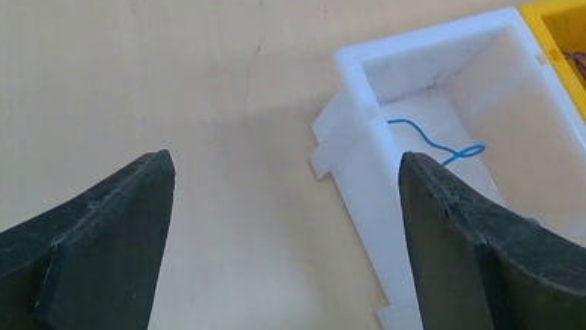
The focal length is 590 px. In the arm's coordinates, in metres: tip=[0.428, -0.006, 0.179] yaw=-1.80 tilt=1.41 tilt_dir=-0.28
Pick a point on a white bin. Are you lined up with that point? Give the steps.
White bin: pixel (473, 79)
Where the gripper would land if lowered straight down: (201, 292)
Gap right in the image ≈ 0.148 m
Gap up in the image ≈ 0.125 m
Image right, in the arm's axes = (cos(yaw), sin(yaw)) = (cos(-1.80), sin(-1.80)) = (-0.227, -0.974)
Image up, in the arm's axes = (-sin(yaw), cos(yaw)) = (0.974, -0.227)
Move = gap right × image right + gap up × image up = 0.148 × (-0.227, -0.974) + 0.125 × (0.974, -0.227) = (0.088, -0.173) m
Goal = tip + move = (0.428, -0.006) + (0.088, -0.173) = (0.516, -0.179) m
Length of the move = √(0.088² + (-0.173)²) = 0.194 m
Lined up (within 0.02 m)? 0.194 ≥ 0.02, so no
